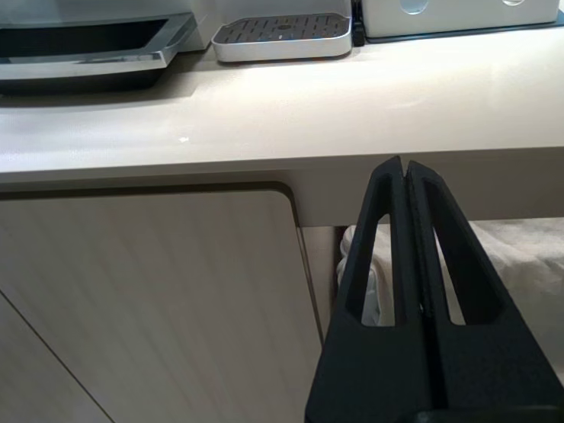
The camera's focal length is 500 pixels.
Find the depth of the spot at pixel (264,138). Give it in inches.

21.3 inches

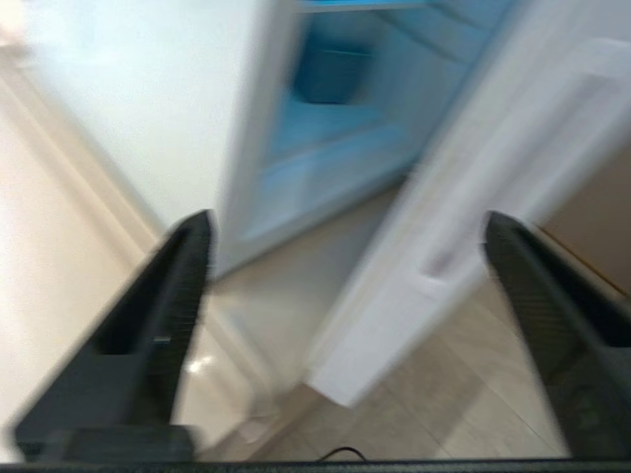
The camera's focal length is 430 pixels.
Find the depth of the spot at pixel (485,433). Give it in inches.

54.4 inches

